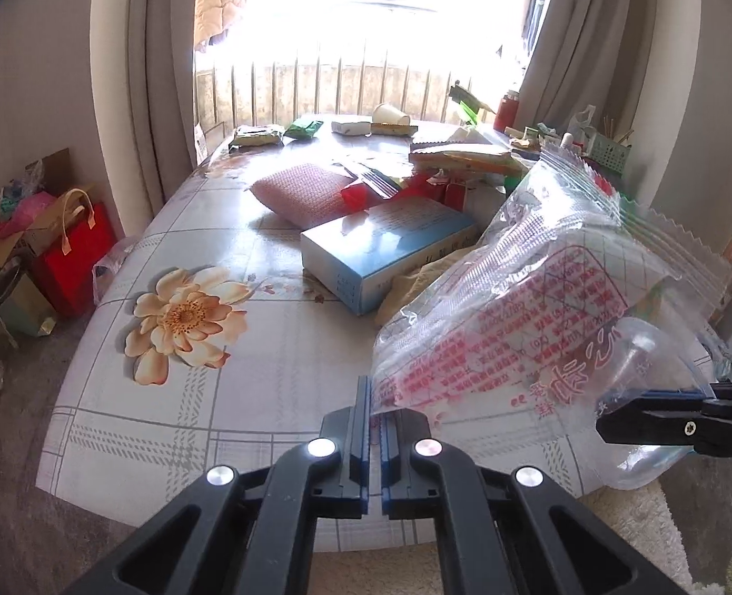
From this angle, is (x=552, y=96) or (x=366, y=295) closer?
(x=366, y=295)

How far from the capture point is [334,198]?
281mm

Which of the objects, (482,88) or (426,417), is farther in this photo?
(482,88)

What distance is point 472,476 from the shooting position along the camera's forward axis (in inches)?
2.58

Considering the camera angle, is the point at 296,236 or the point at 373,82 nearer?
the point at 296,236

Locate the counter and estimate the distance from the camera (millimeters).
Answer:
(164, 393), 154 millimeters

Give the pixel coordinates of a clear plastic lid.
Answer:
(653, 461)

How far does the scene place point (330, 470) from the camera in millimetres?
75

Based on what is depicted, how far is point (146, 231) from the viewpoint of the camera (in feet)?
0.93

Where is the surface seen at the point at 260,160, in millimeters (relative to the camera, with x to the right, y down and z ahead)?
(-158, -204, 433)

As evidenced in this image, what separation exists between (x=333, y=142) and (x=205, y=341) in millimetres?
442

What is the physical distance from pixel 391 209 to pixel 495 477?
22.7 cm

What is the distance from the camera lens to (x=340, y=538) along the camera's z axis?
0.375 feet

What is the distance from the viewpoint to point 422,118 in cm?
203.7

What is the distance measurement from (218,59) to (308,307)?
236.9 cm

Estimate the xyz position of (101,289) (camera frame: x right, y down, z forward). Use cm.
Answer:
(-85.9, -3.4, 79.1)

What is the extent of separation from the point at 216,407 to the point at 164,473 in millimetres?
49

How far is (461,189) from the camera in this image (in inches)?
11.30

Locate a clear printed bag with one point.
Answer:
(527, 308)

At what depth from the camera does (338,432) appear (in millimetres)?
90
